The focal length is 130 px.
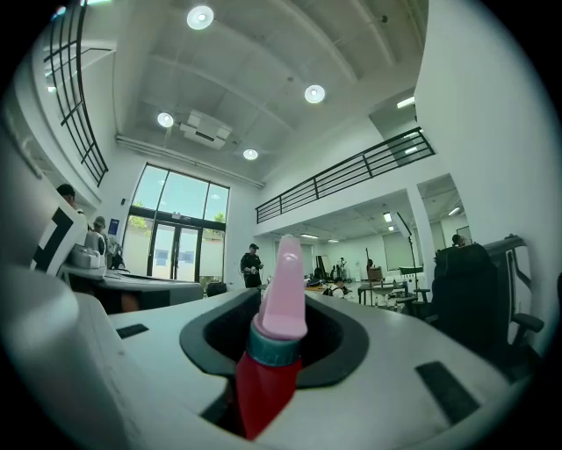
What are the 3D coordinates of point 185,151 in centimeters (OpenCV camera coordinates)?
(-329.9, -252.7, 373.6)

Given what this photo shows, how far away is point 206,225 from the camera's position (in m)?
4.29

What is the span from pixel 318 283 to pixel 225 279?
9.964ft

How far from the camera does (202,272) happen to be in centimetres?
387.5

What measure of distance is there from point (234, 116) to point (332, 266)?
8175 millimetres

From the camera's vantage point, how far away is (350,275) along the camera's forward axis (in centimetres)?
633.4

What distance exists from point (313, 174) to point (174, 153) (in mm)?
4581

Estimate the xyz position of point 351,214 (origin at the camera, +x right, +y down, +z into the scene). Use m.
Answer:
(2.083, -0.256, 3.573)

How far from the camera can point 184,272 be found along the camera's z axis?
3.53 meters

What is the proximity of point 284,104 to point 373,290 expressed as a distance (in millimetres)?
5430

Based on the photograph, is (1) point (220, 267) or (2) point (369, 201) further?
(1) point (220, 267)

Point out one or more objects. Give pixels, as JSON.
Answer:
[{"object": "bottle", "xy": [277, 302]}]

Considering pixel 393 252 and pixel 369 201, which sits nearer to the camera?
pixel 369 201

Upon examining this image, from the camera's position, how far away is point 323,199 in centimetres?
316.0

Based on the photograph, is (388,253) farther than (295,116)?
Yes

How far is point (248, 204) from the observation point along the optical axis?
17.710ft

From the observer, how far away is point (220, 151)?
4670 mm

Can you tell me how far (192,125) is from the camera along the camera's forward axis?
9.871 ft
